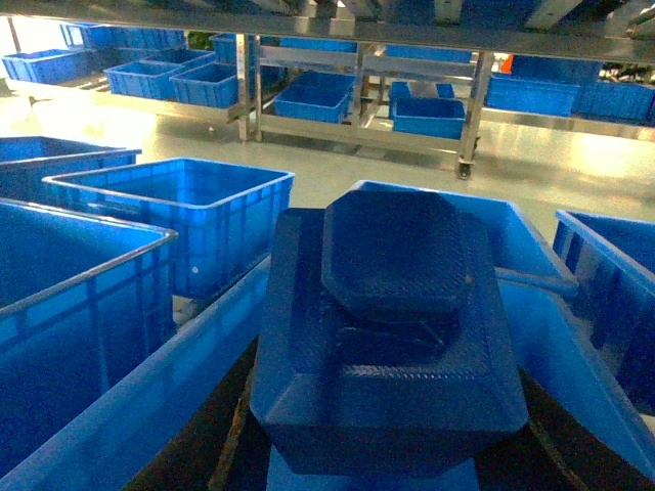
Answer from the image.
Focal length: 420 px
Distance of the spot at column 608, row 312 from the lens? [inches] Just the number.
23.6
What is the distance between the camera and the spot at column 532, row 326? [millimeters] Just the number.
457
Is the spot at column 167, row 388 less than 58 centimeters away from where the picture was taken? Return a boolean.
true
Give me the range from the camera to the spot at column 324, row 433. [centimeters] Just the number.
6.7
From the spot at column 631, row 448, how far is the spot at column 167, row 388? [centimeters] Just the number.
29.9
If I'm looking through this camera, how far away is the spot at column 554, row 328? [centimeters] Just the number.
41.1
